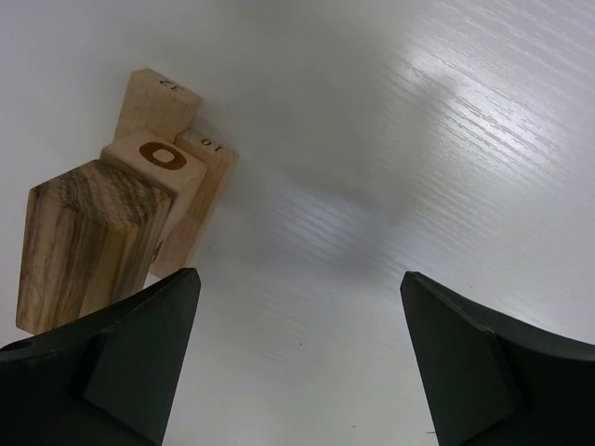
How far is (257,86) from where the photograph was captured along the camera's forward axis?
0.149 metres

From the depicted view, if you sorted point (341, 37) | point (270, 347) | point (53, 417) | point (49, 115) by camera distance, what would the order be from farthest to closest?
1. point (270, 347)
2. point (49, 115)
3. point (341, 37)
4. point (53, 417)

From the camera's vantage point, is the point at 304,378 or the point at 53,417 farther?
the point at 304,378

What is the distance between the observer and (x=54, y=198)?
0.102 metres

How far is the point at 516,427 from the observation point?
70 millimetres

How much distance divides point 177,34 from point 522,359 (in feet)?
0.514

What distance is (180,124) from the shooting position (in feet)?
0.489

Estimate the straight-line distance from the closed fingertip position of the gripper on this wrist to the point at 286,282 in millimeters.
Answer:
43

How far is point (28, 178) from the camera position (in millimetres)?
183

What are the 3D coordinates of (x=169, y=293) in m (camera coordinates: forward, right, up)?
(0.118, -0.044, -0.021)

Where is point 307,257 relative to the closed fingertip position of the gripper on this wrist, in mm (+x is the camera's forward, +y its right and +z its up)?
(34, 4, 6)

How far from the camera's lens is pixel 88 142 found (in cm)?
17.0

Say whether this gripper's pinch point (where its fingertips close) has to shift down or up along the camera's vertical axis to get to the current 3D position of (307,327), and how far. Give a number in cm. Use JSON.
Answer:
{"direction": "down", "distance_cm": 3.4}

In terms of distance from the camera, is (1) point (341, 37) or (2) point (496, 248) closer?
(1) point (341, 37)

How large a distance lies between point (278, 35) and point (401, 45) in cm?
4.7

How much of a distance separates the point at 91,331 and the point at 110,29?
0.126 metres

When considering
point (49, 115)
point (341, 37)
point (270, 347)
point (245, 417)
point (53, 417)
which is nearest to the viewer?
point (53, 417)

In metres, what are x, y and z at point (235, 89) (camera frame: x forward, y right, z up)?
(0.151, -0.028, 0.057)

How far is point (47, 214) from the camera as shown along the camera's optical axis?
104 millimetres

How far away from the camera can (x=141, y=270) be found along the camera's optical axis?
0.421 feet

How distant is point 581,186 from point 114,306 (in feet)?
0.587

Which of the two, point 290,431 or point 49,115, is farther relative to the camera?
point 290,431

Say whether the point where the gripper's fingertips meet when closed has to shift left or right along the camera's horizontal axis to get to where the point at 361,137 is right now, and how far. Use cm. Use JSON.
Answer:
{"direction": "right", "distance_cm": 2.7}

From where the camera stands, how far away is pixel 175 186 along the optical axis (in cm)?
12.8

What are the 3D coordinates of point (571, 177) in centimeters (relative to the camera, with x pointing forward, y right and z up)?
(14.9, 11.0, 2.0)

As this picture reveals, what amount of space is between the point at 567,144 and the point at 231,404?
0.236 metres

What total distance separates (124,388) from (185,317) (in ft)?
0.149
